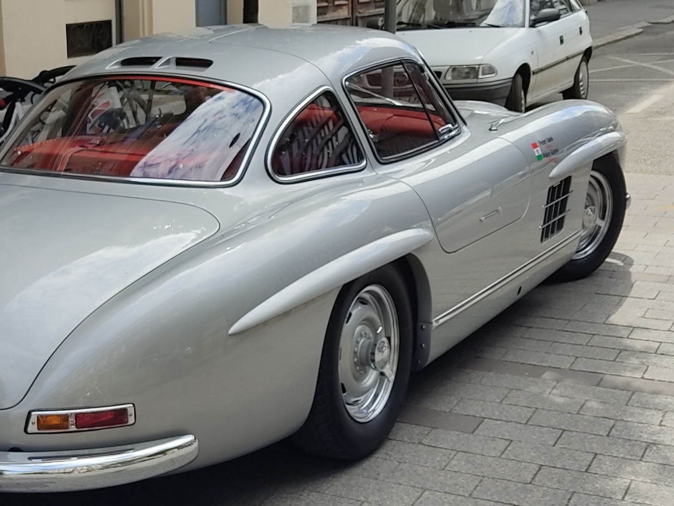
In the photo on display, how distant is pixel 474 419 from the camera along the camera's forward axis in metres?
4.83

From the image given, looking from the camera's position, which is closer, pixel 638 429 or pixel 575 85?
pixel 638 429

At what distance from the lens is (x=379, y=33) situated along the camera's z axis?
548 centimetres

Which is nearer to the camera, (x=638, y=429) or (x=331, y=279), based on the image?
(x=331, y=279)

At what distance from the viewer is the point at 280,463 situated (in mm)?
4364

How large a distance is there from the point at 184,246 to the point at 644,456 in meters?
1.91

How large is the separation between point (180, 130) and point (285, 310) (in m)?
1.00

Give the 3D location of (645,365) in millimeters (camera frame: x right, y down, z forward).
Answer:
(1368, 504, 5485)

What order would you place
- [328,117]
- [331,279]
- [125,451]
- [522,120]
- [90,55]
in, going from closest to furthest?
1. [125,451]
2. [331,279]
3. [328,117]
4. [522,120]
5. [90,55]

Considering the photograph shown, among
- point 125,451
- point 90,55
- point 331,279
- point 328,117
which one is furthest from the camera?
point 90,55

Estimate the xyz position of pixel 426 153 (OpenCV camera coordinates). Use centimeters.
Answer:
(37, -42, 513)

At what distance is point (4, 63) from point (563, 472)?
906cm

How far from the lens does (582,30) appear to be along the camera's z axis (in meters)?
14.1

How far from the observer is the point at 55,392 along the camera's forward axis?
3284 mm

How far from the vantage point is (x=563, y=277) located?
688 cm

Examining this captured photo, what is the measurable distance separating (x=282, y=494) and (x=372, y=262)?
858 millimetres

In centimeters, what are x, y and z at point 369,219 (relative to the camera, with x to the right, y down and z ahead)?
(11, -12, 434)

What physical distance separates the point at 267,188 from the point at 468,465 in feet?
4.05

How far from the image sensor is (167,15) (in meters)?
14.7

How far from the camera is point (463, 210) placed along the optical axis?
4.94 meters

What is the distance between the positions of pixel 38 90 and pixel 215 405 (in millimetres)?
4526

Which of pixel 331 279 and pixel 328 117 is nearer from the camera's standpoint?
pixel 331 279

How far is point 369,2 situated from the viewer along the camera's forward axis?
22.3 metres
